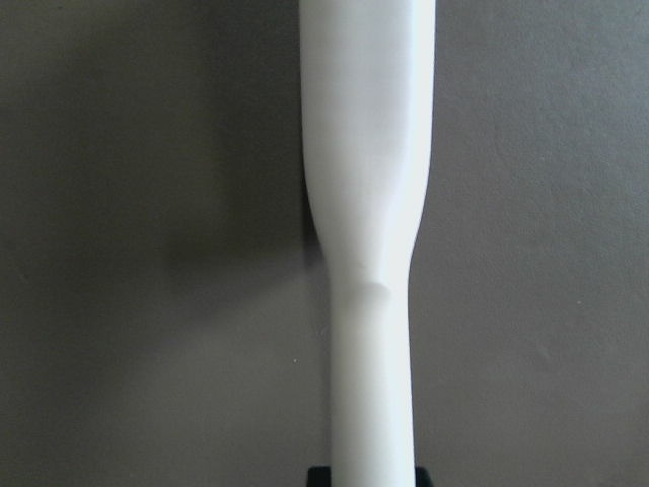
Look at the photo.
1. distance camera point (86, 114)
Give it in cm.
Approx. 20.0 cm.
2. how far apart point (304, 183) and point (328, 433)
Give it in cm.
Approx. 11.5 cm.
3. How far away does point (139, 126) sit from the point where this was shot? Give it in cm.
Approx. 20.0 cm.
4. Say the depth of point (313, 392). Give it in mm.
Approx. 213 mm.
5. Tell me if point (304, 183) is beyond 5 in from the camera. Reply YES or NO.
YES.
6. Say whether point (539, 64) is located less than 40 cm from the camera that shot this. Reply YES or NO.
YES.
